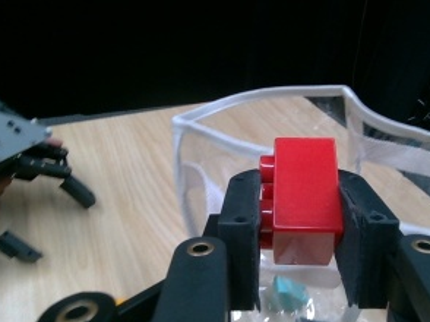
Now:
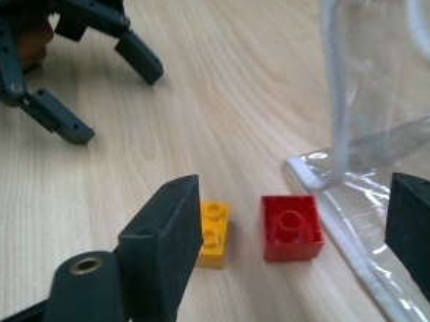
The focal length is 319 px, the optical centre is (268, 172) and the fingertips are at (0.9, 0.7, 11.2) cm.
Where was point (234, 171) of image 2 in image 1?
[144, 273]
